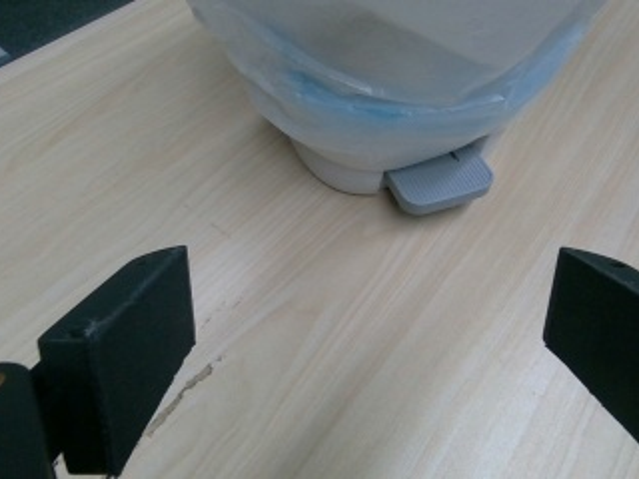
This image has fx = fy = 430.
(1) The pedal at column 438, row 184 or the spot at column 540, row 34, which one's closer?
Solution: The spot at column 540, row 34
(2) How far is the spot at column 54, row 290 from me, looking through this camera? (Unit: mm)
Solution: 270 mm
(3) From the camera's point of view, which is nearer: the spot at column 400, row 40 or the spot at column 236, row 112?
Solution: The spot at column 400, row 40
